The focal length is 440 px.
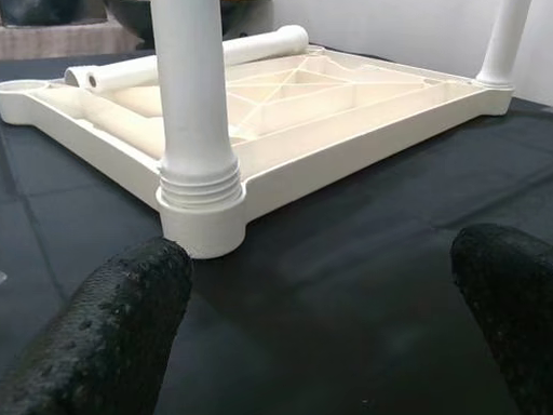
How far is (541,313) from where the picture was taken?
6.9 cm

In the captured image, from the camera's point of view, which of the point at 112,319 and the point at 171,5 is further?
the point at 171,5

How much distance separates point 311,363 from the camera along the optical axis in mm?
201

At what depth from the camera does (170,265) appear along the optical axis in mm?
88

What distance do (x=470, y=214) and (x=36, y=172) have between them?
1.152 ft

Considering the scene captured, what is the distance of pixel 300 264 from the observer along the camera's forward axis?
0.26m

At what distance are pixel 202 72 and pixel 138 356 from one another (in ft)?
0.57

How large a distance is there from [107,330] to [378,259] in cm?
22.7

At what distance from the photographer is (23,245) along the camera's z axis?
0.28 m

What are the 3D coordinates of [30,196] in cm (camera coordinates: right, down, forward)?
(-18.5, -0.9, 33.7)

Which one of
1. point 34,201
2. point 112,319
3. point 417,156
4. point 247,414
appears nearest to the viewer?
point 112,319

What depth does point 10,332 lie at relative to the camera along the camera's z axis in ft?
0.70

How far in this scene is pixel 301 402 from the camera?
0.18 m

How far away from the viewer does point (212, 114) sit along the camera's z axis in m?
0.23

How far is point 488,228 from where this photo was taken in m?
0.09

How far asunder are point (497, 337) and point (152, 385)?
0.06 metres

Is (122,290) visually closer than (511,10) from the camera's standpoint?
Yes

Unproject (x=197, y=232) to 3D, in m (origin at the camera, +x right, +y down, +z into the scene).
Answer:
(-0.044, 0.014, 0.248)

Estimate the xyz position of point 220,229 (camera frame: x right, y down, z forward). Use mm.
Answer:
(-31, 13, 252)

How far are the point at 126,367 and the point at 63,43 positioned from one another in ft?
3.74

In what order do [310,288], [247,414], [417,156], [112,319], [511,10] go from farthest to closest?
[511,10] → [417,156] → [310,288] → [247,414] → [112,319]

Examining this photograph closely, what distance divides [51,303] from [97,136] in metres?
0.16

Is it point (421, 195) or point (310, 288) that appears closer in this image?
point (310, 288)
